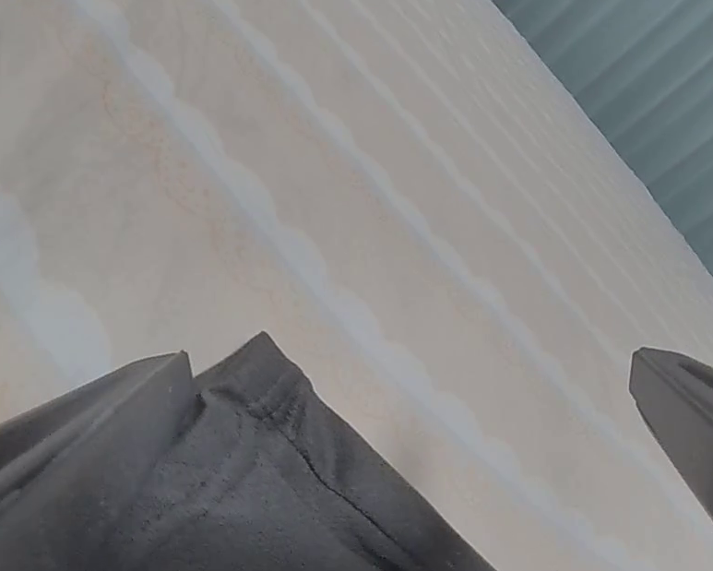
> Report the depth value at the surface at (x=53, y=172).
4.6 inches
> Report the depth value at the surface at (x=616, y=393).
11.5 inches
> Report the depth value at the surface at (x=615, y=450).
10.0 inches
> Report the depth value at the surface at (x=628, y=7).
40.9 inches
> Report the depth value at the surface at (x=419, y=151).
10.6 inches
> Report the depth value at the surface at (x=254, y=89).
7.6 inches
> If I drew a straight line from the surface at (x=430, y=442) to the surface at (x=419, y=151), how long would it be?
6.5 inches
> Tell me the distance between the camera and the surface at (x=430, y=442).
6.6 inches
